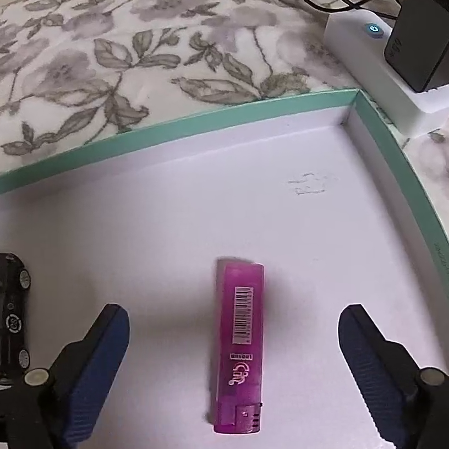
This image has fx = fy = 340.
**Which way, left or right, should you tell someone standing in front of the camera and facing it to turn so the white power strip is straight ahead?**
left

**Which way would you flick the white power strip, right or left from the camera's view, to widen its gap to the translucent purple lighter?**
right

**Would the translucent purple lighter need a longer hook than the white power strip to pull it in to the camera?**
no

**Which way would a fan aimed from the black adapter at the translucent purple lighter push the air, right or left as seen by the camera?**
left

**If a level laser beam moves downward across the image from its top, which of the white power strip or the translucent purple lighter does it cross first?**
the white power strip

